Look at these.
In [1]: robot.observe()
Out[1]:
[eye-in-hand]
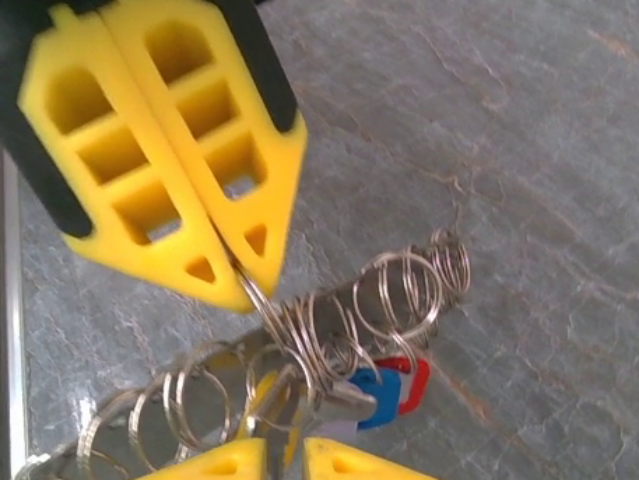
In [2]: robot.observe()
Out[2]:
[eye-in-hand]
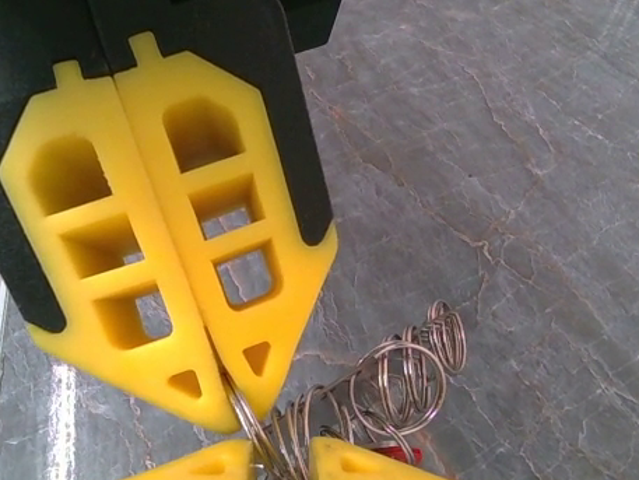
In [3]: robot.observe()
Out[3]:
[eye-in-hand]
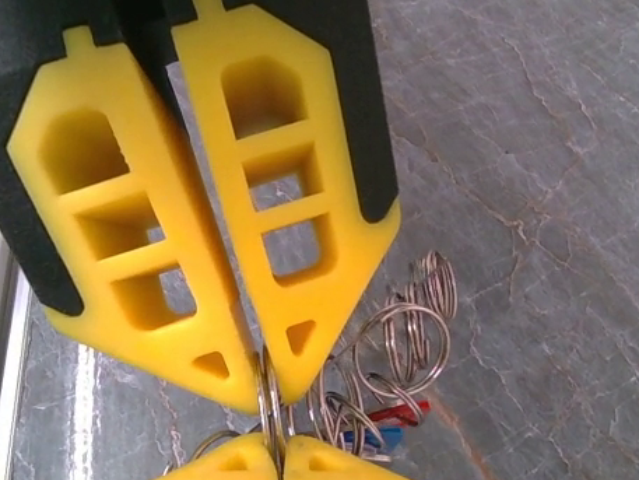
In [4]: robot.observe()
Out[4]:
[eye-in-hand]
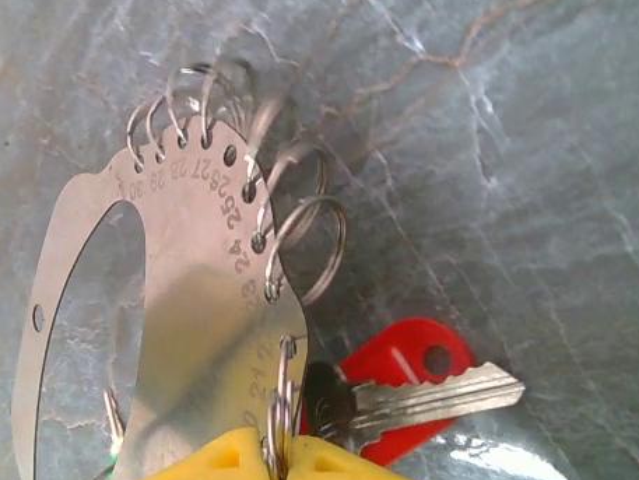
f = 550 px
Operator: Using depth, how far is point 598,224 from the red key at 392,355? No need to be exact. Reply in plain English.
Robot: Best guess: 5 cm.
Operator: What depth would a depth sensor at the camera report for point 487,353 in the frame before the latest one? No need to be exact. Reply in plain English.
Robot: Approximately 25 cm.
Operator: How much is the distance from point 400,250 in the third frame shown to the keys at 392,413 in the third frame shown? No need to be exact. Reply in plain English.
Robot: My estimate is 9 cm.
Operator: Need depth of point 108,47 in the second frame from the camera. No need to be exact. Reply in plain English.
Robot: Roughly 8 cm.
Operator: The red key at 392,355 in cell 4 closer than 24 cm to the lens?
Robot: Yes.
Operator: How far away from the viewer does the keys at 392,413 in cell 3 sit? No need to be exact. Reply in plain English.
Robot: The camera is 22 cm from the keys at 392,413 in cell 3.
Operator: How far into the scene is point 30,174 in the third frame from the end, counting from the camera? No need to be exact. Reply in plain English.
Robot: The camera is 8 cm from point 30,174 in the third frame from the end.
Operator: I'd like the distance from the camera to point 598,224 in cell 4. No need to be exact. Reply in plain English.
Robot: 9 cm or so.
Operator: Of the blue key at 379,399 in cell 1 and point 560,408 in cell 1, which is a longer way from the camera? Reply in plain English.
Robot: The farther one is point 560,408 in cell 1.
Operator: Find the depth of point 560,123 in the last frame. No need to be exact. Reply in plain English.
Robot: Somewhere near 9 cm.
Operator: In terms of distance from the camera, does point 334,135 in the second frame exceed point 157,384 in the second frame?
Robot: Yes.
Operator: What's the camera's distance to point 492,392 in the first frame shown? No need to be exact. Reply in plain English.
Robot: It's about 24 cm away.
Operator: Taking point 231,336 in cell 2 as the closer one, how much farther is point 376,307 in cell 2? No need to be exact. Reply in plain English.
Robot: I'd say 18 cm.
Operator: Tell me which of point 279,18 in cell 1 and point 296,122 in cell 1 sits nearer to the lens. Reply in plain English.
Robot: Point 296,122 in cell 1 is nearer.
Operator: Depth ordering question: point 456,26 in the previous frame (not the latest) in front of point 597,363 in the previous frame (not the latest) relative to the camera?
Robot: No.
